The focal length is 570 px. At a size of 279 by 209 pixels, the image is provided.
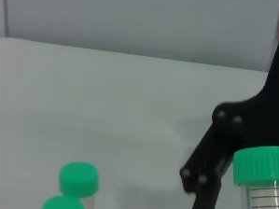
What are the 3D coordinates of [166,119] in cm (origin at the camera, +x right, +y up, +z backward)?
(3.0, -1.6, -62.4)

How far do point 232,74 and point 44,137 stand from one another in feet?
1.008

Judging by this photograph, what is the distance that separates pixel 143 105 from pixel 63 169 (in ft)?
1.180

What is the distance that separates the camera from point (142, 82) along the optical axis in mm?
711

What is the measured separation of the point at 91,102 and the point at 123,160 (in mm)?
128

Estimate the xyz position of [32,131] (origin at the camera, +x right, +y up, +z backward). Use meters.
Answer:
(-0.107, -0.028, -0.566)

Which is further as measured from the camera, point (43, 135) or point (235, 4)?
point (235, 4)

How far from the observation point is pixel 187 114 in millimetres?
639

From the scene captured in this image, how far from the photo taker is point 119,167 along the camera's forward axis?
52.1 centimetres

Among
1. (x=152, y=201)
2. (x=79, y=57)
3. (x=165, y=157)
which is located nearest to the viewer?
(x=152, y=201)

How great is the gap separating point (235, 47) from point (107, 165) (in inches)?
12.97

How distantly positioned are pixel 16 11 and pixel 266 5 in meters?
0.337

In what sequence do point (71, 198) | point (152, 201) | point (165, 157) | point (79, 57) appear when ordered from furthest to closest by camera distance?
point (79, 57) → point (165, 157) → point (152, 201) → point (71, 198)

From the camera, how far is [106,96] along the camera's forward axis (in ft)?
2.176

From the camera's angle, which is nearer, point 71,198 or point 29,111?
point 71,198

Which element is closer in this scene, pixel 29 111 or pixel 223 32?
pixel 29 111

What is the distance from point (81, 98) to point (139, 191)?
0.638ft

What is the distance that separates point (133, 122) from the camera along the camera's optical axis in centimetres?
60.7

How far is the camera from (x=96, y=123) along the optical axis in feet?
1.957

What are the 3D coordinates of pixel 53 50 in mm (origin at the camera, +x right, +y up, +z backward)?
(-116, 73, -779)

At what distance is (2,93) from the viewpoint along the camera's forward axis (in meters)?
0.641

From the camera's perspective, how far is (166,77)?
0.734 metres

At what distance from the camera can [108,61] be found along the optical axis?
763mm
